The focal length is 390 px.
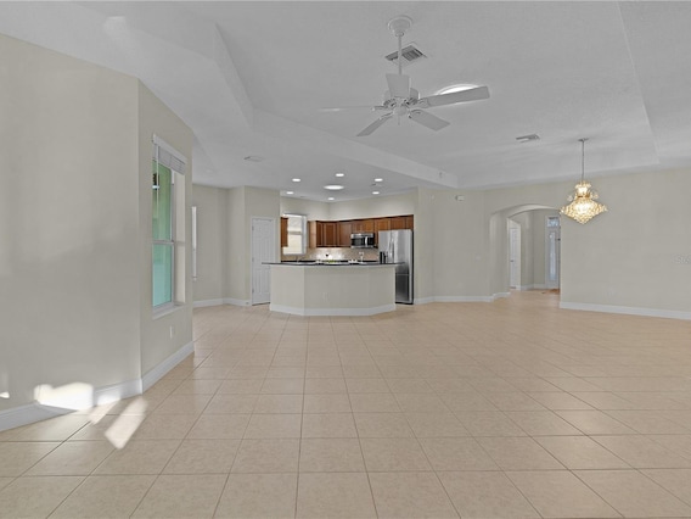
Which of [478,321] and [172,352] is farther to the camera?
[478,321]

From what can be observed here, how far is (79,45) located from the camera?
2755mm

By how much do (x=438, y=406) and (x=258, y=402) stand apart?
4.83ft

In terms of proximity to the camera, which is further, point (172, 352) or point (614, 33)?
point (172, 352)

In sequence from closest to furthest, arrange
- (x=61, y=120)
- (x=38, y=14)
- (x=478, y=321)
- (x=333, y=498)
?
(x=333, y=498) < (x=38, y=14) < (x=61, y=120) < (x=478, y=321)

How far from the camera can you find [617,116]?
17.5ft

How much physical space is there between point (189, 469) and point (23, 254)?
1.95m

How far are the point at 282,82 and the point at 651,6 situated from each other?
3044 mm

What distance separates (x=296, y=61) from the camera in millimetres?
3647

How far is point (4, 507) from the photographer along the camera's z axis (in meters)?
1.81

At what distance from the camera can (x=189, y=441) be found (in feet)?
8.19

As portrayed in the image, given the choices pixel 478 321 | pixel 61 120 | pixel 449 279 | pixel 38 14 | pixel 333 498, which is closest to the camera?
pixel 333 498

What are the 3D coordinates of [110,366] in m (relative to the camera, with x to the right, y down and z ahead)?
(-1.97, 0.89, 3.14)

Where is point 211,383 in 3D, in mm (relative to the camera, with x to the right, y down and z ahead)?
(-1291, 1182, 3634)

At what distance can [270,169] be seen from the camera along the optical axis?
7103 millimetres

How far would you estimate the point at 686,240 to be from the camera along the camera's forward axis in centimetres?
730

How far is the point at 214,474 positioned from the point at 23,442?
141 cm

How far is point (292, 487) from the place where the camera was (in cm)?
201

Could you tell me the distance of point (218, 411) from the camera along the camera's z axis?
2995mm

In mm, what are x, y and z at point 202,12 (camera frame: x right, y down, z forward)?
(-1061, -1821, 2805)

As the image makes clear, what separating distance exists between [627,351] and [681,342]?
1.12m

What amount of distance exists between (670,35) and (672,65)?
578mm

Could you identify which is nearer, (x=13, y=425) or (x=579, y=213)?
(x=13, y=425)
